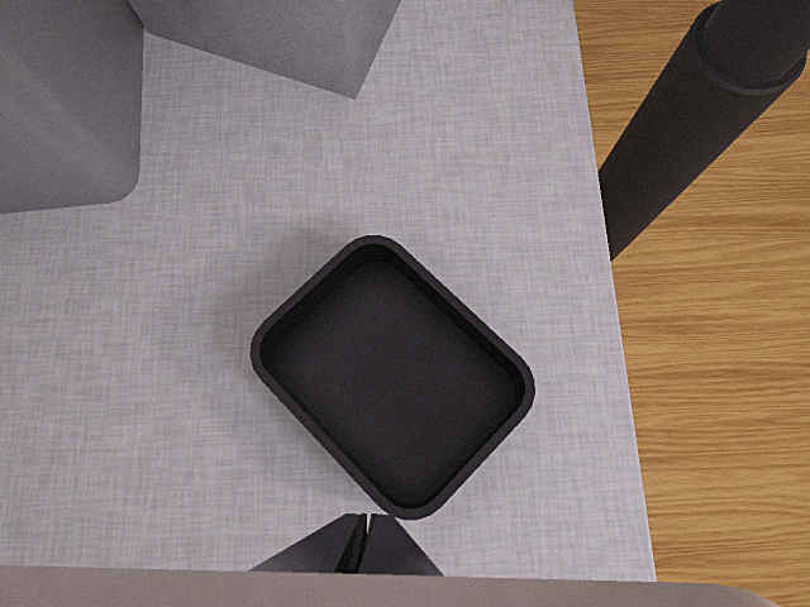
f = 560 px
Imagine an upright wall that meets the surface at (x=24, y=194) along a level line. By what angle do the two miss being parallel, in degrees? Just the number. 0
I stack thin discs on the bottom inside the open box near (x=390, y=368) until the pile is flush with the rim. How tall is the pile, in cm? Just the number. 3.6
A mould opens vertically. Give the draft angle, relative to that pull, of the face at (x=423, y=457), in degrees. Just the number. 90
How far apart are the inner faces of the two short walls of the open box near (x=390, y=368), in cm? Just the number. 14.7
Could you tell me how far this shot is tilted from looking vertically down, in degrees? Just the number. 15
